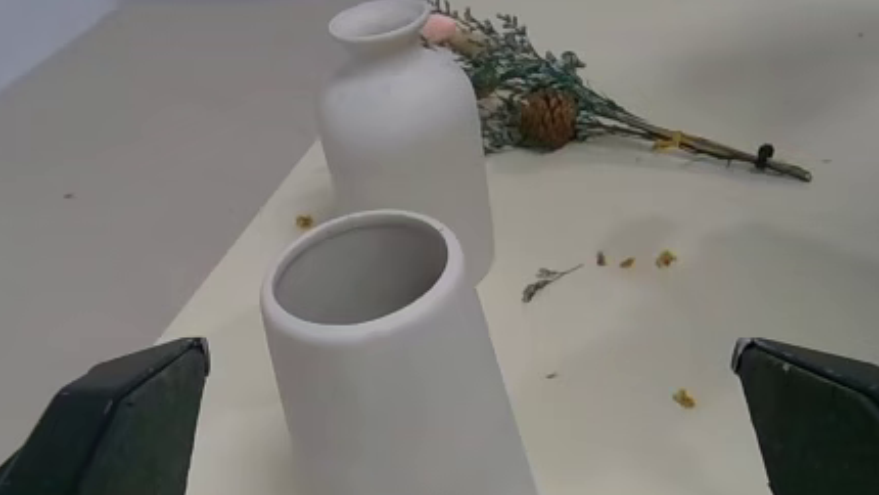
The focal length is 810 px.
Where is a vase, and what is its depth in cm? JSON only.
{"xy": [405, 446], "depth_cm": 21.5}
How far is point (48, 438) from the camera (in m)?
0.072
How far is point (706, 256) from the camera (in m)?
0.399
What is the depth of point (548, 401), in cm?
34.6
